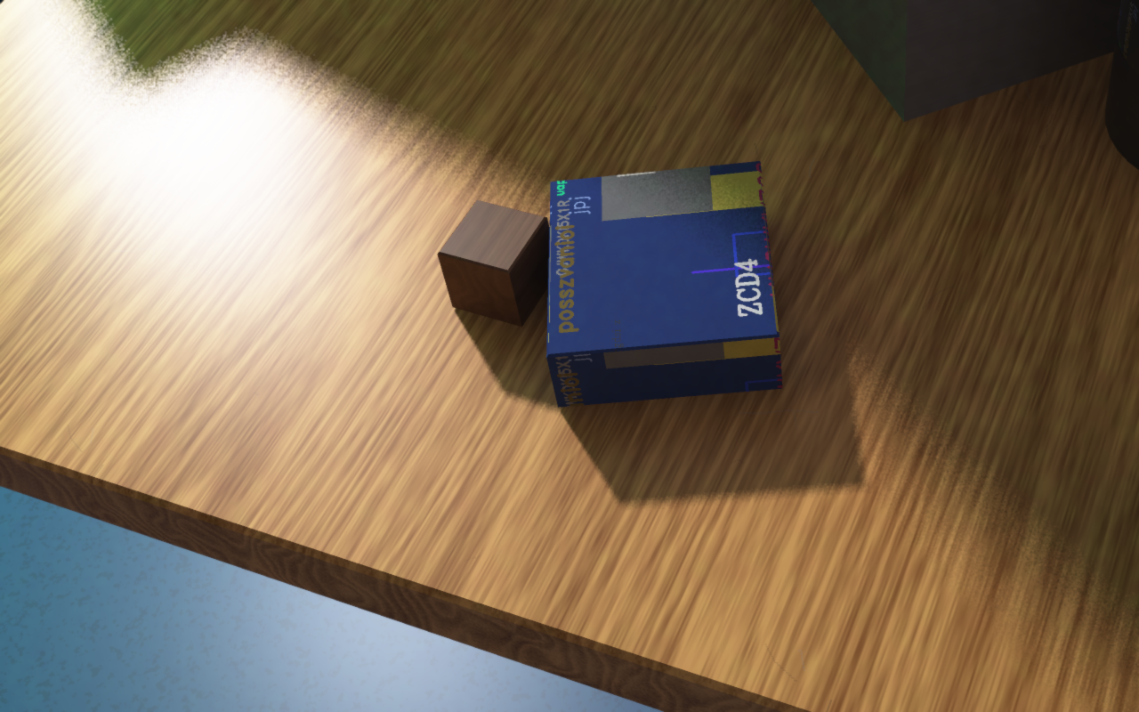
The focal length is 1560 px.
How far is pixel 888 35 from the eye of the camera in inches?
23.67

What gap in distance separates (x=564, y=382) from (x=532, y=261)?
0.055m

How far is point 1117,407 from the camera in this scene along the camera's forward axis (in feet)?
1.677

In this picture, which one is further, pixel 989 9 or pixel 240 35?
pixel 240 35

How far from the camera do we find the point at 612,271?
1.787 ft

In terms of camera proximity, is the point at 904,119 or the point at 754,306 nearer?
the point at 754,306

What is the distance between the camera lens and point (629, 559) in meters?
0.499

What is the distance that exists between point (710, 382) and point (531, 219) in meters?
0.091

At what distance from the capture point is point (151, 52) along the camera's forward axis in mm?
718

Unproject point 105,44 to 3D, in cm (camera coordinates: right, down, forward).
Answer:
(-21.6, -14.5, 72.8)

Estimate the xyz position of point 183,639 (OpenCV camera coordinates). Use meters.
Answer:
(-0.362, 0.266, 1.468)

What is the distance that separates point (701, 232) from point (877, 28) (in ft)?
0.415

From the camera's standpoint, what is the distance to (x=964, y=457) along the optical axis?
50.7cm

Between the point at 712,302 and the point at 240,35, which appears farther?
the point at 240,35

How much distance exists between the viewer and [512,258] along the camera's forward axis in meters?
0.554

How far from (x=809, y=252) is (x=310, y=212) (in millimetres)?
201

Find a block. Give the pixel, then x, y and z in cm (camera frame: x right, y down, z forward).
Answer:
(496, 262), at (-2.6, -3.3, 55.3)

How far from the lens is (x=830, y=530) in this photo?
49.5 cm
